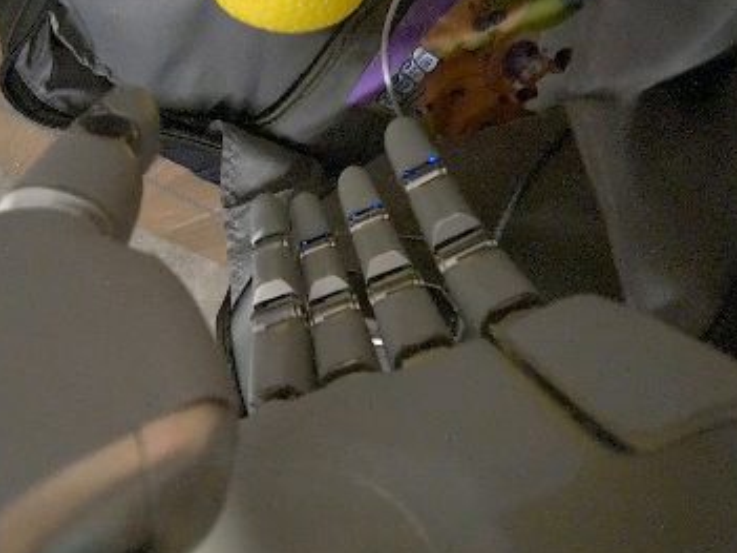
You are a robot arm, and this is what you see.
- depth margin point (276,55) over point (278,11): 0.090 m
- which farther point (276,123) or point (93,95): point (276,123)
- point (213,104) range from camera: 0.306 m
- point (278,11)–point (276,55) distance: 0.095 m
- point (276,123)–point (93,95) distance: 0.121 m
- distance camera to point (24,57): 0.220 m
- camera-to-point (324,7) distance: 0.195 m
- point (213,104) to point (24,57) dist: 0.116 m
